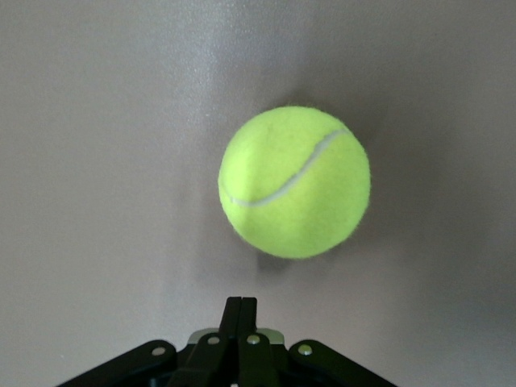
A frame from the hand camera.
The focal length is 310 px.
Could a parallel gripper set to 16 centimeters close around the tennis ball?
Yes.
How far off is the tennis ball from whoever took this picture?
Roughly 12.5 centimeters.
